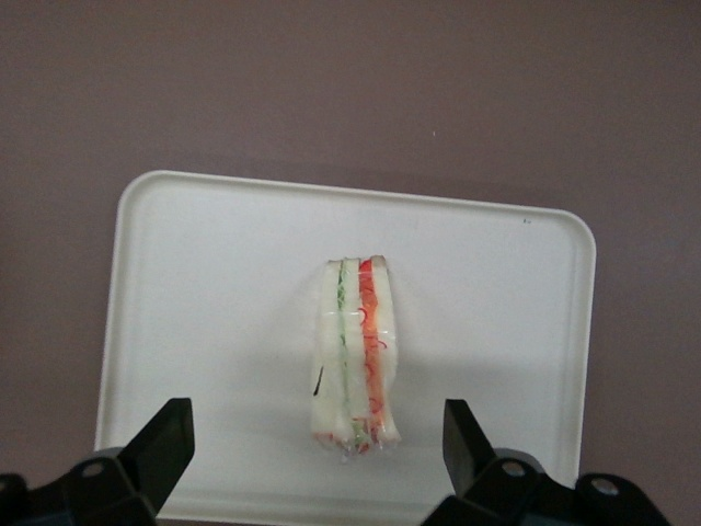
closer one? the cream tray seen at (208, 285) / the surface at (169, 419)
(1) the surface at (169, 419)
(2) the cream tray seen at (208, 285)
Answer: (1)
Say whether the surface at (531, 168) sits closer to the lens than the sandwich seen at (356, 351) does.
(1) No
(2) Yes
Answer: (1)
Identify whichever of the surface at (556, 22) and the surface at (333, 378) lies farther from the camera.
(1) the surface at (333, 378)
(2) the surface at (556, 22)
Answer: (2)
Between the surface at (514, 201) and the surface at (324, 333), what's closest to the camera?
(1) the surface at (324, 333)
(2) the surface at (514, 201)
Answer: (1)
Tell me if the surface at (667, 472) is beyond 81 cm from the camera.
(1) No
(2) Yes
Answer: (1)
